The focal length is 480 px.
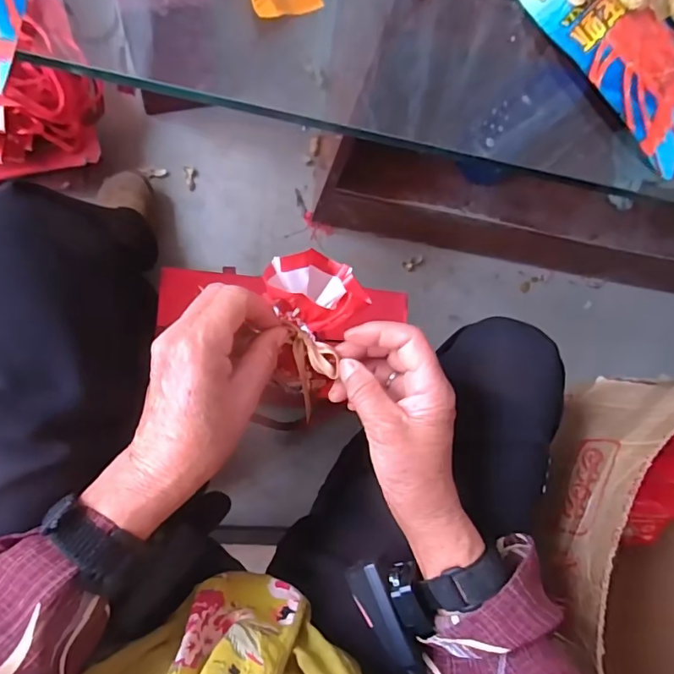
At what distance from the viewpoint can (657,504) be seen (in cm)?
66.3

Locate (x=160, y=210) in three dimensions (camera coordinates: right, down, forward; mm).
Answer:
(-272, -185, 749)

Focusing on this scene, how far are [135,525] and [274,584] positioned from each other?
0.482ft

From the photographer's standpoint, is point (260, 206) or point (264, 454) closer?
point (264, 454)

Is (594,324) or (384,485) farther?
(594,324)

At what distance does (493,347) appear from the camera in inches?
15.88

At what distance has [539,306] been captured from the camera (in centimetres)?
88.7

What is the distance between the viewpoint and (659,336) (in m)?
0.891

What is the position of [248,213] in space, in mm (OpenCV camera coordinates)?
(-148, -193, 811)

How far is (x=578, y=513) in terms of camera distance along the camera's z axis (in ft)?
1.480

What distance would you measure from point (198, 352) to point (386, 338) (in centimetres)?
12.3

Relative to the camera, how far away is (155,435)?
26.7 centimetres

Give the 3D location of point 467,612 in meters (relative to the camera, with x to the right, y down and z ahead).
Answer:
(0.081, 0.174, 0.282)

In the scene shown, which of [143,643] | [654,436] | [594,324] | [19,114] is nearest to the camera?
[143,643]

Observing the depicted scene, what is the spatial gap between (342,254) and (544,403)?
50.5 cm

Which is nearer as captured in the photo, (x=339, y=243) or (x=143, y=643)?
(x=143, y=643)

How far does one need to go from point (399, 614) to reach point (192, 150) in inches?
29.23

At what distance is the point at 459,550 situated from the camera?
29.0 cm

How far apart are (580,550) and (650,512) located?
12.88 inches

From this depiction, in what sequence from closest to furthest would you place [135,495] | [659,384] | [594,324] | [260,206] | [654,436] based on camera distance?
[135,495], [654,436], [659,384], [260,206], [594,324]

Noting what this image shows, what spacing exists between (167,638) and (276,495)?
42.8 cm

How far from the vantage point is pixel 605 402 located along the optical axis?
527 millimetres

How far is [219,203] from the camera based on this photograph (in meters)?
0.802
